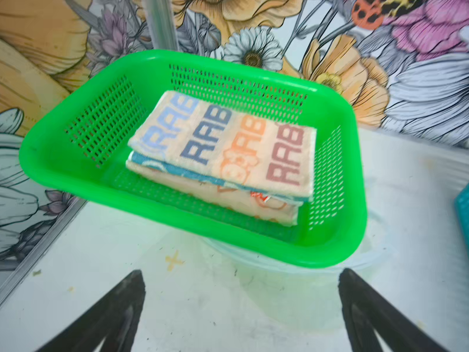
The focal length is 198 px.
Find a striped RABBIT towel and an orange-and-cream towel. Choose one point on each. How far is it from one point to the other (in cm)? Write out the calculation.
Striped RABBIT towel: pixel (224, 146), depth ≈ 28.9 cm
Orange-and-cream towel: pixel (242, 204), depth ≈ 26.8 cm
Gap across the image ≈ 8.0 cm
Depth gap = 28.9 − 26.8 = 2.1 cm
Total distance = √(gap across the image² + depth gap²) = √(8.0² + 2.1²) = 8.3 cm
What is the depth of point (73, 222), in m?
0.264
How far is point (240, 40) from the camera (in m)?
0.402
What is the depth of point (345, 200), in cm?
20.7
